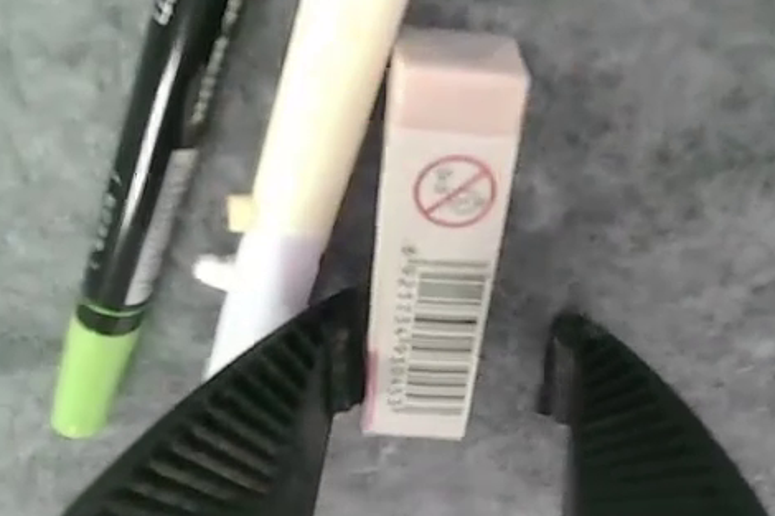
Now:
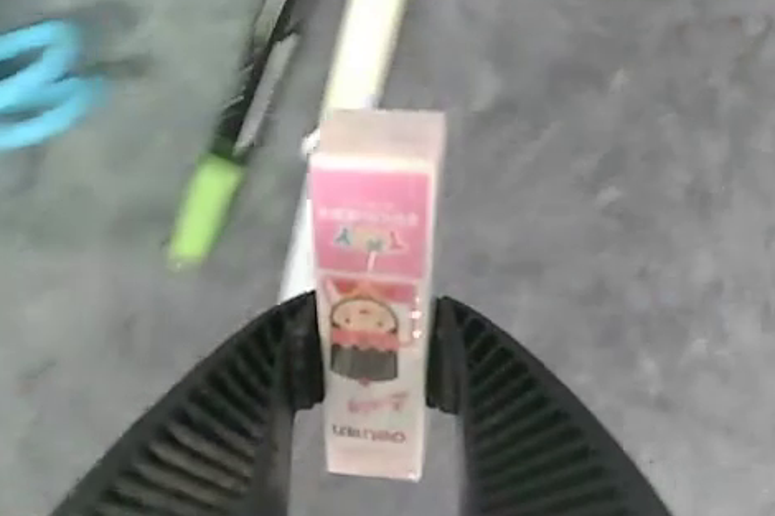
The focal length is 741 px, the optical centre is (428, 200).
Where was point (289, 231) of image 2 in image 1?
hidden
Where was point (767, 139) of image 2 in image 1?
out of view
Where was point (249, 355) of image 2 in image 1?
on the gripper
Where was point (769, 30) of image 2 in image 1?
out of view
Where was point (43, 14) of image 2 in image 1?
out of view
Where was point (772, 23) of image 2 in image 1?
out of view
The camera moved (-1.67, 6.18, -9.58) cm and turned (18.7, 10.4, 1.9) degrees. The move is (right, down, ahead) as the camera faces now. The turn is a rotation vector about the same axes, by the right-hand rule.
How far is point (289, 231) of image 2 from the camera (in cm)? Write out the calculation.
Same point in image 1: hidden, so can't triangulate
Depth ≈ 20.1 cm
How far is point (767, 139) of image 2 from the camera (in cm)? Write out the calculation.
Same point in image 1: out of view, so can't triangulate
Depth ≈ 21.4 cm
